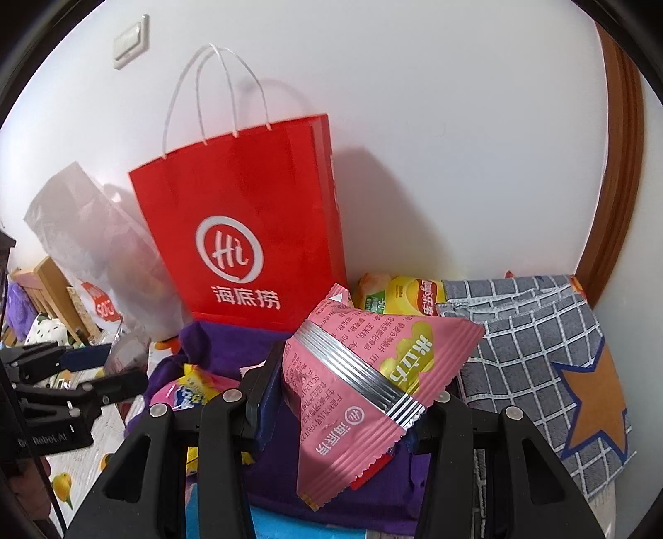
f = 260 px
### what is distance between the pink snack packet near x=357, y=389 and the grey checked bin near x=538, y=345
Around 0.314 meters.

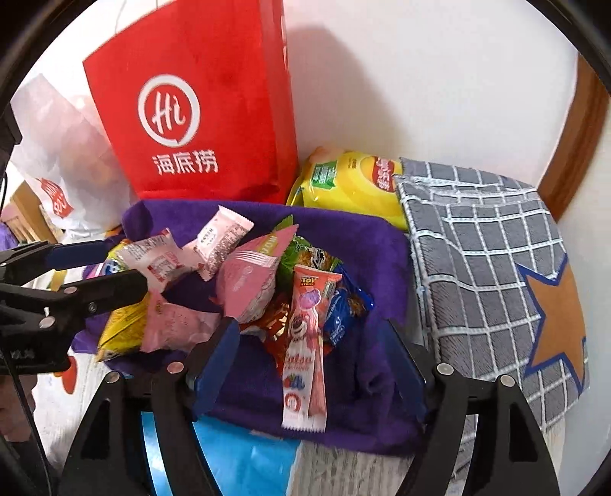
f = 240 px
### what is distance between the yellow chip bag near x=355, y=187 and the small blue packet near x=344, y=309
Around 0.139 meters.

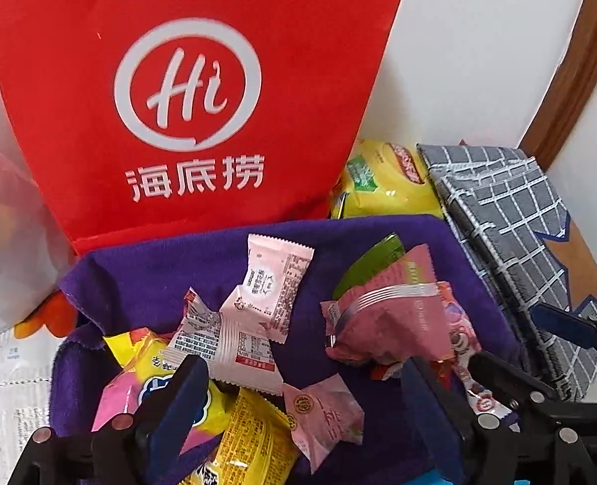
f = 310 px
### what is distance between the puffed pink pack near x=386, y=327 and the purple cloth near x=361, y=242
Around 0.110 meters.

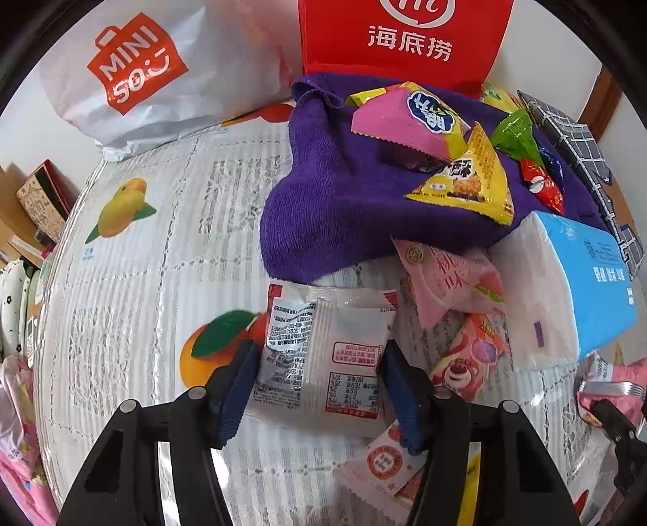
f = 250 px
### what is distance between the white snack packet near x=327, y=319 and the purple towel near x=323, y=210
Around 0.050 meters.

